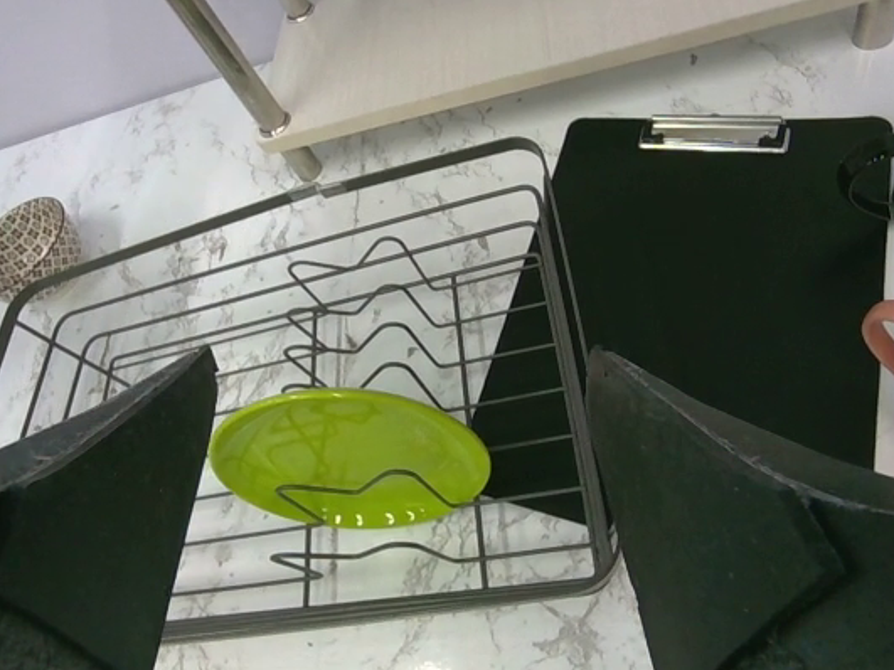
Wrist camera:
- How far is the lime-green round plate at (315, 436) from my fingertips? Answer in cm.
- 19.8 centimeters
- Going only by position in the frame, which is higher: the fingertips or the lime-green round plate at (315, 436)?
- the fingertips
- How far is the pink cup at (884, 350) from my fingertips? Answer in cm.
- 30.1 centimeters
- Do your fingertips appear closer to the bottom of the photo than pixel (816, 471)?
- no
